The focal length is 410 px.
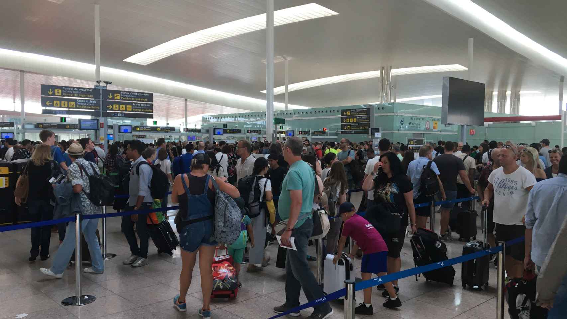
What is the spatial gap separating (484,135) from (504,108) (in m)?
26.2

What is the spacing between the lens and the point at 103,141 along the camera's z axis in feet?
47.6

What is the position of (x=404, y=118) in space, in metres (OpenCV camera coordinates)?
(7.46, -2.51, 25.52)

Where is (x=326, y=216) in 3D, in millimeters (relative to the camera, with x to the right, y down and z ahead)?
(446, 598, 4312)

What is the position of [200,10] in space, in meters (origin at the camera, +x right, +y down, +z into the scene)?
(-3.70, -6.68, 18.53)

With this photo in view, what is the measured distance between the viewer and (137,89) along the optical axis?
3606 cm

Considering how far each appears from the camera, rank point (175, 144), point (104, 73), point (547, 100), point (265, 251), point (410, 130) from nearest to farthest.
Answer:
point (265, 251) → point (175, 144) → point (410, 130) → point (104, 73) → point (547, 100)

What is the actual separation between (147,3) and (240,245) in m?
15.7

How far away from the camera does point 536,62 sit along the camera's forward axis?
27.7m

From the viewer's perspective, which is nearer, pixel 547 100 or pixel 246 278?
pixel 246 278

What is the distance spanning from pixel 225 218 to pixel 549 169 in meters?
6.77

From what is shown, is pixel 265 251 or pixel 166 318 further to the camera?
pixel 265 251

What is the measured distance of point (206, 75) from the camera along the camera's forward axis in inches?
1332

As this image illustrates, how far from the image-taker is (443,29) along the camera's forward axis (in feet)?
68.8

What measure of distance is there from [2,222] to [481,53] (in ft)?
88.7

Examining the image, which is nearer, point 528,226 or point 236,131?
point 528,226

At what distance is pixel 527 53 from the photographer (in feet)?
85.4

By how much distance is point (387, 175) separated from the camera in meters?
4.73

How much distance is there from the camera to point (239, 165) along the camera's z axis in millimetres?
6855

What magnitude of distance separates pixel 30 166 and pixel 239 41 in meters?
19.3

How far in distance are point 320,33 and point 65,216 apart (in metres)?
19.3

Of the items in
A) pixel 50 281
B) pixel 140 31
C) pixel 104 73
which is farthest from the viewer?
pixel 104 73

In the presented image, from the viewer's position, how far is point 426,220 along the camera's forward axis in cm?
697
